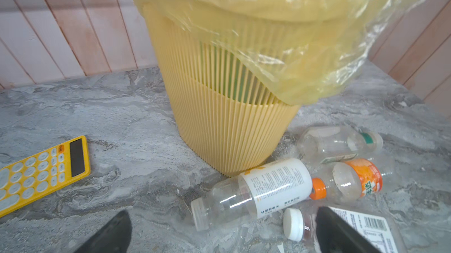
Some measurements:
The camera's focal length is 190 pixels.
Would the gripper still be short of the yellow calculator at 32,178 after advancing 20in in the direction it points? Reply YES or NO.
NO
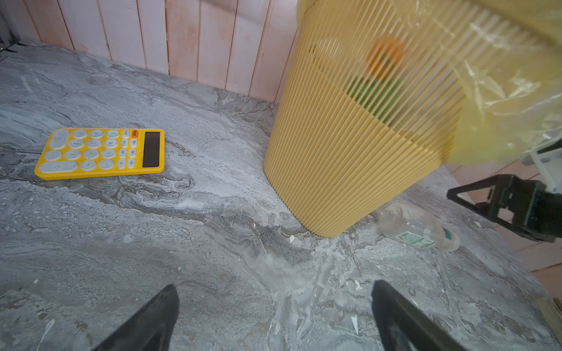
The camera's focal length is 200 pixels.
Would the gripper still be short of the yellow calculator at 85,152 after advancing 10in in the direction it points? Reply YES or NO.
NO
